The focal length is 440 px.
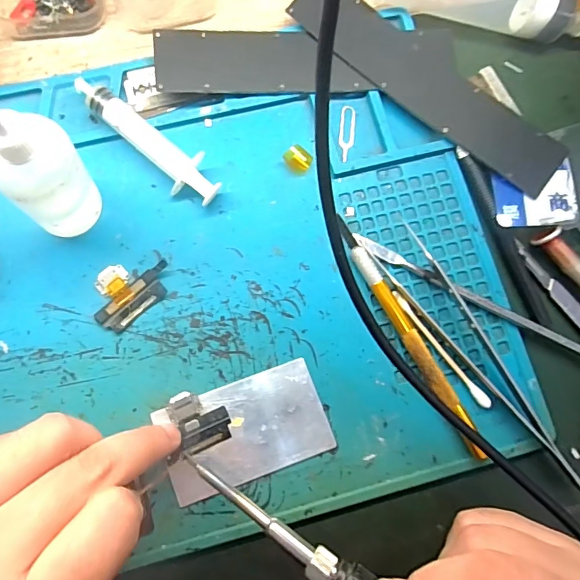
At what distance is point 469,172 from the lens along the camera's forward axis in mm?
259

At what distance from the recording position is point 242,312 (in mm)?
223

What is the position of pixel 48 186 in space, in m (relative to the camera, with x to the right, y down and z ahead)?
(-0.095, -0.040, 0.158)

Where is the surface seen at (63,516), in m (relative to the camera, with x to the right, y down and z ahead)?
(-0.074, 0.074, 0.133)

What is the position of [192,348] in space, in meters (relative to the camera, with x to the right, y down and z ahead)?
(-0.050, 0.029, 0.215)

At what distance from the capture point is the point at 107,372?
20.4 centimetres

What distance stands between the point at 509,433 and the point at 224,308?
5.99 inches

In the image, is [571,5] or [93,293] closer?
[93,293]

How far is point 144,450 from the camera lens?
17.5 centimetres

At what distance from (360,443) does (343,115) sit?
17.2 centimetres

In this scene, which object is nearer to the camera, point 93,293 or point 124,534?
point 124,534

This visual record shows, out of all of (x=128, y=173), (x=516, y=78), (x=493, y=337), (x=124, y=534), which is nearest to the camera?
(x=124, y=534)

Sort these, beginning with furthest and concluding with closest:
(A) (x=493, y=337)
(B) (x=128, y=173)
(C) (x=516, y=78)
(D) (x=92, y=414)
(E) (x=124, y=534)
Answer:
1. (C) (x=516, y=78)
2. (A) (x=493, y=337)
3. (B) (x=128, y=173)
4. (D) (x=92, y=414)
5. (E) (x=124, y=534)

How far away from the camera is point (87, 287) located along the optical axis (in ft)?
0.682

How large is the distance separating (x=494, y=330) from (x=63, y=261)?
0.223 m

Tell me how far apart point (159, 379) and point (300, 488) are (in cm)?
8.5

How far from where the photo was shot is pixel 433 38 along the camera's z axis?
262mm

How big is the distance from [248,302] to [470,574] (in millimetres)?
136

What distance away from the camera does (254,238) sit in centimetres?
23.2

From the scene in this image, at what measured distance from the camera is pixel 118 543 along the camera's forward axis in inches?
5.17

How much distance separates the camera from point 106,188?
21.7cm

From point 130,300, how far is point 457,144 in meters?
0.194
